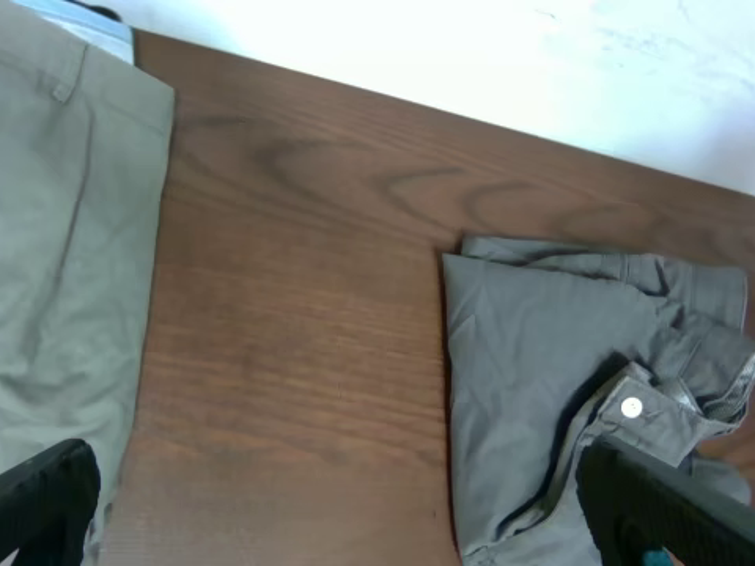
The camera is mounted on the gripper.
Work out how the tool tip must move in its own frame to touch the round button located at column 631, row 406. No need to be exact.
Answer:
24 centimetres to the right, 21 centimetres down, 27 centimetres forward
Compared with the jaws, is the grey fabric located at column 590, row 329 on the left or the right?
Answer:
Right
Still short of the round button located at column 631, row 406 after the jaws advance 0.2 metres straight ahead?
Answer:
Yes
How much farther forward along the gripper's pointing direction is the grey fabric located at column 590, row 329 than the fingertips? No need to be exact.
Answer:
33 centimetres
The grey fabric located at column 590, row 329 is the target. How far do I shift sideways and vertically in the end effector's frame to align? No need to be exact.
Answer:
23 centimetres to the right, 17 centimetres down
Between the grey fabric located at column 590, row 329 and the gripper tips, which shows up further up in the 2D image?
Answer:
The grey fabric located at column 590, row 329
